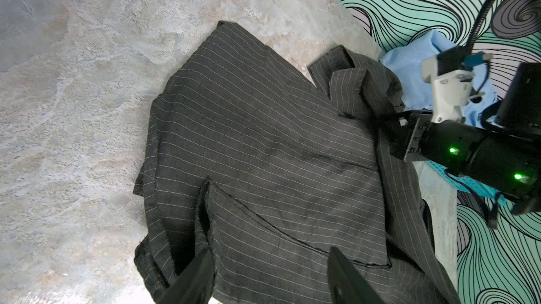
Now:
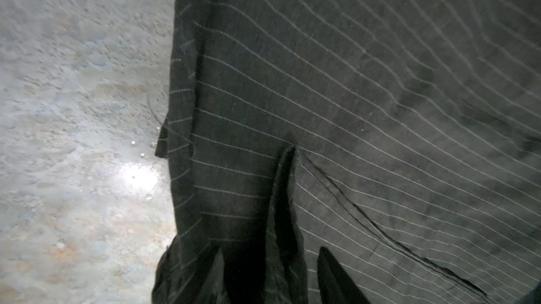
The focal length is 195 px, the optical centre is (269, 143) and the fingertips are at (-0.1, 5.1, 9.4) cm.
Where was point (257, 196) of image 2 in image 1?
[191, 208]
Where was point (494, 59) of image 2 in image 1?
[309, 129]
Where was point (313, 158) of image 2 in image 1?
[225, 188]
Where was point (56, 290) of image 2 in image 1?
out of view
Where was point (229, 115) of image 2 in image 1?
[175, 166]
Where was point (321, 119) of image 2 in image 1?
[226, 166]
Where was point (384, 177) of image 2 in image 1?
[271, 195]
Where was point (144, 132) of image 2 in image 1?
[122, 185]
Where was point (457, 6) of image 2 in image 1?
[279, 110]
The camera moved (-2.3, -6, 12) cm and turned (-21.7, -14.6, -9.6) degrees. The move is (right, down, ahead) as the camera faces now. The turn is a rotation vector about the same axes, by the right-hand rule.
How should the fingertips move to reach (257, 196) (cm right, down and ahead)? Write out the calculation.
In image 1: (191, 208)
Lens distortion: small
Without the rotation = (191, 208) rotated by (21.7, 14.6, 9.6) degrees = (244, 122)
Disparity in y = 122 - 196 = -74 px
Pixels from centre = 122 - 143 = -21 px
Depth = (focal length × move down - pixels from centre × move ahead) / disparity = (195 × (-6) - (-21) × 12) / (-74) = (-1170 - (-252)) / (-74) = -918 / (-74) = 12.4 cm
Right of the camera ≈ -0.8 cm
Down from the camera ≈ 3.1 cm
Offset = (right, down, depth) - fingertips = (-0.8, 3.1, 12.4) - (-0.1, 5.1, 9.4) = (-0.7, -2.0, 3.0) cm
Between the fingers? no
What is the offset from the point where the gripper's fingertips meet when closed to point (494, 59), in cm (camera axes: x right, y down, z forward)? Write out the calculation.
In image 1: (309, 129)
Lens distortion: small
Without the rotation = (309, 129) rotated by (21.7, 14.6, 9.6) degrees = (382, 57)
Disparity in x = 382 - 494 = -112 px
Pixels from centre = 382 - 269 = 113 px
Depth = (focal length × move right - pixels from centre × move ahead) / disparity = (195 × (-2.3) - 113 × 12) / (-112) = (-448.5 - 1356) / (-112) = -1804.5 / (-112) = 16.1 cm
Right of the camera ≈ 18.6 cm
Down from the camera ≈ -6.6 cm
Offset = (right, down, depth) - fingertips = (18.6, -6.6, 16.1) - (-0.1, 5.1, 9.4) = (18.7, -11.7, 6.7) cm
Between the fingers? no
